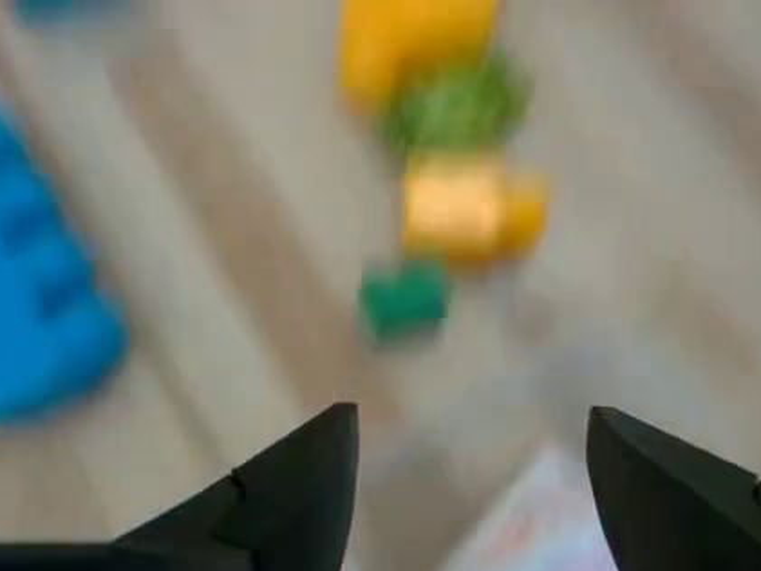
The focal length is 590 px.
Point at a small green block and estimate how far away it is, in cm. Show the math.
Position in the image: (402, 291)
Endpoints: (362, 309), (447, 290)
Apparent size = √((447 - 362)² + (309 - 290)²) = 87 px
Actual size ≈ 3.3 cm
Distance = focal length × actual size / apparent size = 590 × 3.3 / 87 = 22.4 cm
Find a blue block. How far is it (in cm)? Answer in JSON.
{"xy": [15, 318], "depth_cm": 21.4}
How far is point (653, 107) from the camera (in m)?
0.270
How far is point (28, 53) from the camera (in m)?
0.269
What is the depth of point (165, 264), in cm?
25.3
